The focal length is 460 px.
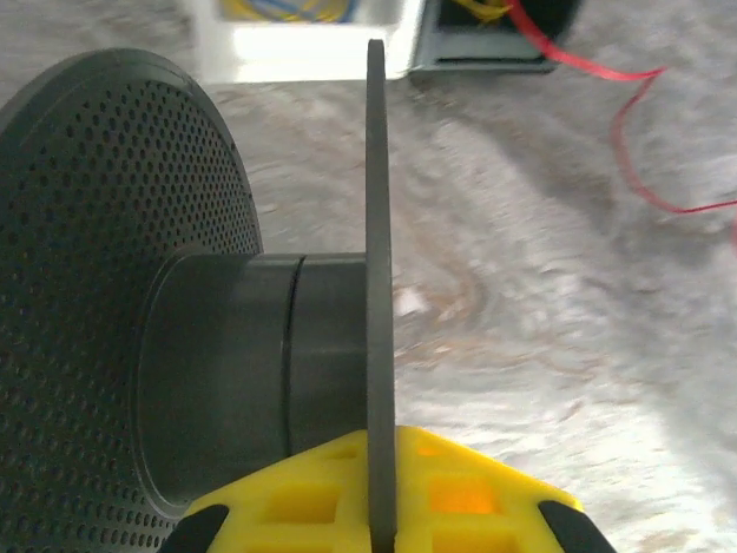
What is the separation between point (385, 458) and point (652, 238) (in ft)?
1.33

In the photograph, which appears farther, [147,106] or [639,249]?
[639,249]

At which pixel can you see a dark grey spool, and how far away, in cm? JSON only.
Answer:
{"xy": [214, 362], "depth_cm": 13.3}

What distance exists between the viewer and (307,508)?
72mm

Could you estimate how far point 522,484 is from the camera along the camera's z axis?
6.7 cm

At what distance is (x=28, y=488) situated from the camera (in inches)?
3.65

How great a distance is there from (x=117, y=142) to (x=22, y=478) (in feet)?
0.26

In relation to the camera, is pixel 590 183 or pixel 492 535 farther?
pixel 590 183

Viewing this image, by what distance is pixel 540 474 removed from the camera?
31.4 centimetres

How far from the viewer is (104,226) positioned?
113mm

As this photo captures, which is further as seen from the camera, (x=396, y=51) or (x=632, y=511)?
(x=632, y=511)

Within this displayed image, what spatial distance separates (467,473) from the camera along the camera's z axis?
7.1cm

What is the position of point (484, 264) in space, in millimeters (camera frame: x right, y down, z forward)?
(80, -8, 319)

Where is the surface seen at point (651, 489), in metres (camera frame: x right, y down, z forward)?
(0.217, 0.164, 0.349)

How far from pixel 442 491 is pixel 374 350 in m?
0.03

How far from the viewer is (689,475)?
1.197 feet

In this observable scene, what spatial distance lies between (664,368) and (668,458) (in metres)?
0.07

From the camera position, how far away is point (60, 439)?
0.10 metres
